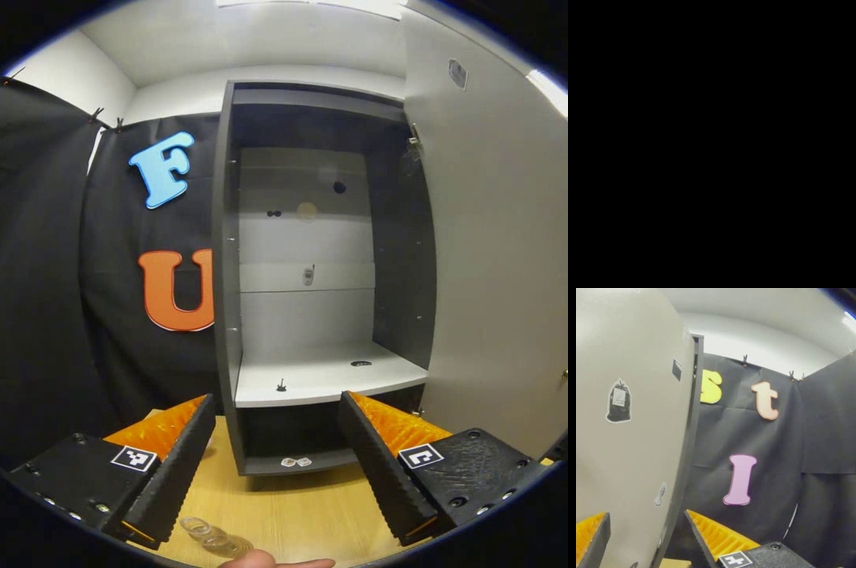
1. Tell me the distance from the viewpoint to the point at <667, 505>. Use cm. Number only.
33.5
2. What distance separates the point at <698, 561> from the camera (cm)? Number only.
8.2
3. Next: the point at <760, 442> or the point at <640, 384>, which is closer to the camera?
point at <640, 384>
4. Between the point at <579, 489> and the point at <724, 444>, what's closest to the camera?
point at <579, 489>
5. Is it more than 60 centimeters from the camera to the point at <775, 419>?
Yes
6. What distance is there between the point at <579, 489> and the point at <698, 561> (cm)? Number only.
11.1
